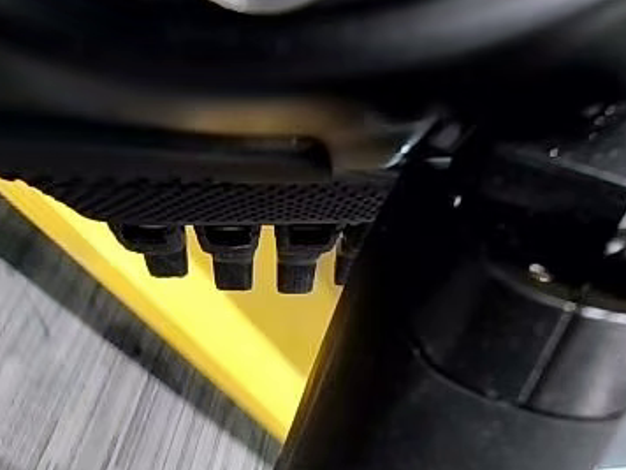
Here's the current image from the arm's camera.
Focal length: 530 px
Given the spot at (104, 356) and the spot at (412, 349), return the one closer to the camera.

the spot at (412, 349)

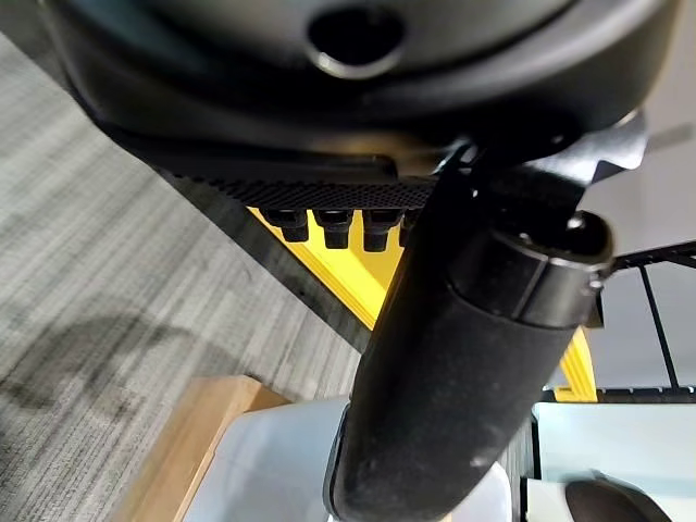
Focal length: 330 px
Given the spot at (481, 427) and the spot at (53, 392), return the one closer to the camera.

the spot at (481, 427)

